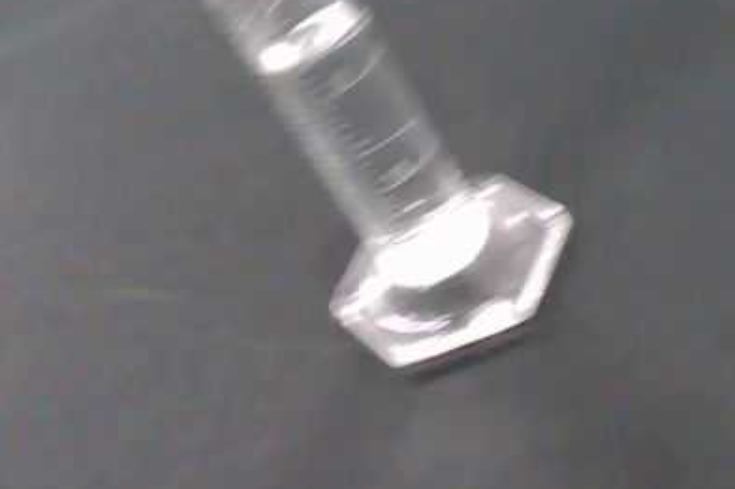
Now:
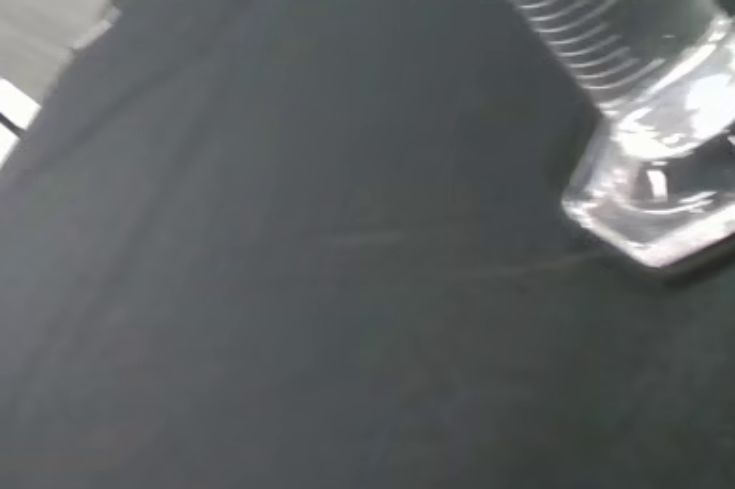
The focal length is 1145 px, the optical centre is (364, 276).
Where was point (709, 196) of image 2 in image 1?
[443, 321]
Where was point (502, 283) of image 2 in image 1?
[273, 358]
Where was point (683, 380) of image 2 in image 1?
[416, 461]
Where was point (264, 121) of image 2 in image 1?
[29, 154]
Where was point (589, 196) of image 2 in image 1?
[351, 304]
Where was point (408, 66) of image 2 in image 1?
[182, 136]
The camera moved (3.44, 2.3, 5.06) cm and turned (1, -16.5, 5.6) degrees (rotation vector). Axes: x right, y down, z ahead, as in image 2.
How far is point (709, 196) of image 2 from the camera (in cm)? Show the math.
Match in image 1: (443, 321)
Lens distortion: small
With the camera's turn undone = (443, 321) rotated by (-1, 16.5, -5.6) degrees = (796, 319)
Shift in y = 319 - 196 = 123 px
Pixels from centre = 319 - 276 = 43 px
Depth = (focal length × move down - pixels from centre × move ahead) / shift = (1145 × 2.3 - 43 × 5.06) / 123 = (2633.5 - 217.58) / 123 = 2415.92 / 123 = 19.6 cm
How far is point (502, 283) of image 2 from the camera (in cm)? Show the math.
Match in image 1: (273, 358)
Lens distortion: small
With the camera's turn undone = (273, 358) rotated by (-1, 16.5, -5.6) degrees = (616, 372)
Shift in x = 616 - 502 = 114 px
Pixels from centre = 616 - 364 = 252 px
Depth = (focal length × move right - pixels from centre × move ahead) / shift = (1145 × 3.44 - 252 × 5.06) / 114 = (3938.8 - 1275.12) / 114 = 2663.68 / 114 = 23.4 cm
